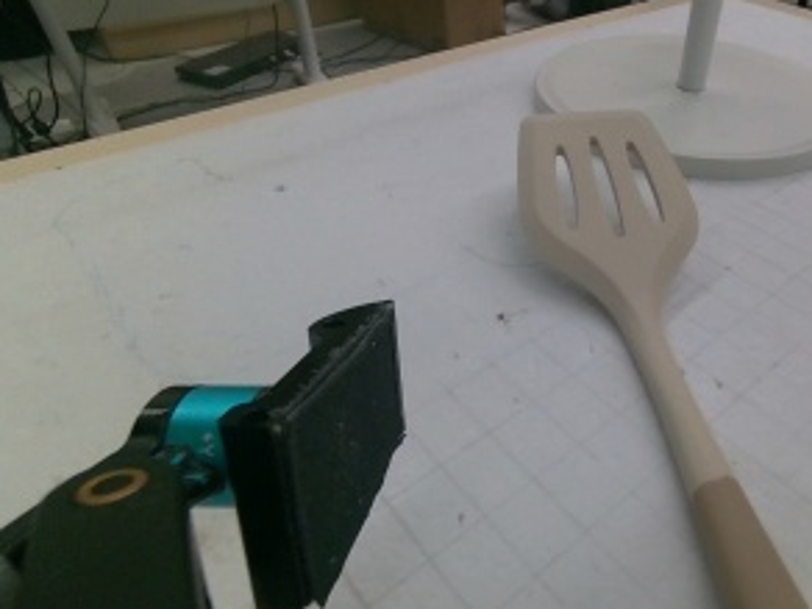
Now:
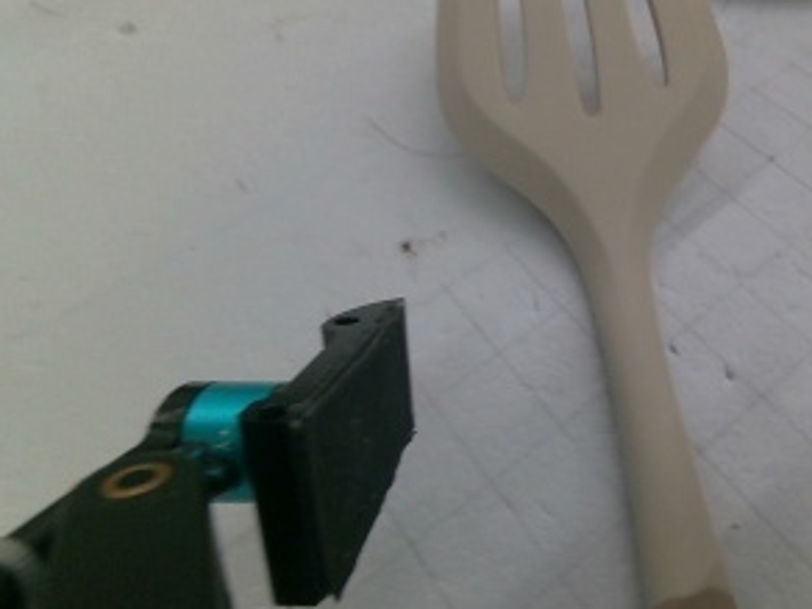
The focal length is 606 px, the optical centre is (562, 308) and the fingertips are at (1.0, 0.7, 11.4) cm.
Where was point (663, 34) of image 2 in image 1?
[658, 194]
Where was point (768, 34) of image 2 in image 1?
[717, 199]
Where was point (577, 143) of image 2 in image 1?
[612, 251]
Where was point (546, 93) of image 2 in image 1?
[591, 223]
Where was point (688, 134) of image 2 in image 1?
[678, 249]
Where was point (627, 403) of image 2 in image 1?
[660, 399]
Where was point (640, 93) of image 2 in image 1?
[648, 225]
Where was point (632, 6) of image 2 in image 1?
[638, 180]
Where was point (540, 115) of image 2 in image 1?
[589, 235]
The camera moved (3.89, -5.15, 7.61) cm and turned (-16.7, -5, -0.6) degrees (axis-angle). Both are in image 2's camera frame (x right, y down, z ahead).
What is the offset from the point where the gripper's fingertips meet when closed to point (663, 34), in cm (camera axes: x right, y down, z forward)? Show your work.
In image 1: (658, 194)
Lens distortion: small
With the camera's turn undone = (658, 194) rotated by (16.7, 5, 0.6) degrees = (729, -9)
Shift in x = 729 - 663 = 66 px
Pixels from centre = 729 - 562 = 167 px
Depth = (focal length * move right - pixels from centre * move ahead) / shift = (606 * 3.89 - 167 * 7.61) / 66 = (2357.34 - 1270.87) / 66 = 1086.47 / 66 = 16.5 cm
Right of the camera = (x - centre x) * depth / focal length = (663 - 562) * 16.5 / 606 = 2.8 cm
Down from the camera = (y - centre y) * depth / focal length = (34 - 308) * 16.5 / 606 = -7.5 cm
Offset = (right, down, depth) - fingertips = (2.8, -7.5, 16.5) - (1.0, 0.7, 11.4) = (1.8, -8.2, 5.1) cm
Is that point where the fingertips would close? no
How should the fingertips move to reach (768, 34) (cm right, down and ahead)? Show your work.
In image 1: (717, 199)
Lens distortion: small
With the camera's turn undone = (717, 199) rotated by (16.7, 5, 0.6) degrees = (797, -4)
Shift in y = -4 - 34 = -38 px
Pixels from centre = -4 - 308 = -312 px
Depth = (focal length * move down - pixels from centre * move ahead) / shift = (606 * (-5.15) - (-312) * 7.61) / (-38) = (-3120.9 - (-2374.32)) / (-38) = -746.58 / (-38) = 19.6 cm
Right of the camera = (x - centre x) * depth / focal length = (768 - 562) * 19.6 / 606 = 6.7 cm
Down from the camera = (y - centre y) * depth / focal length = (34 - 308) * 19.6 / 606 = -8.9 cm
Offset = (right, down, depth) - fingertips = (6.7, -8.9, 19.6) - (1.0, 0.7, 11.4) = (5.7, -9.6, 8.2) cm
Is that point where the fingertips would close? no
